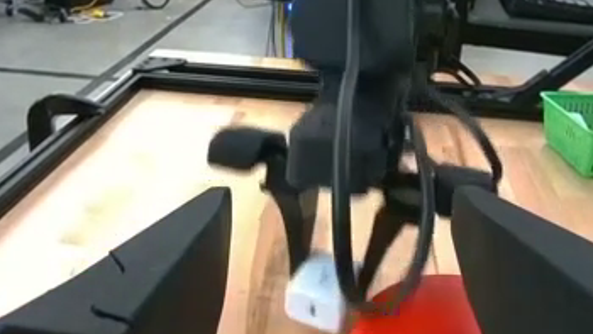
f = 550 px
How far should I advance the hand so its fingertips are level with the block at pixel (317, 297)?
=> Ignoring sideways offset, the block at pixel (317, 297) is ahead of the fingertips along the gripper's pointing direction by 0.185 m.
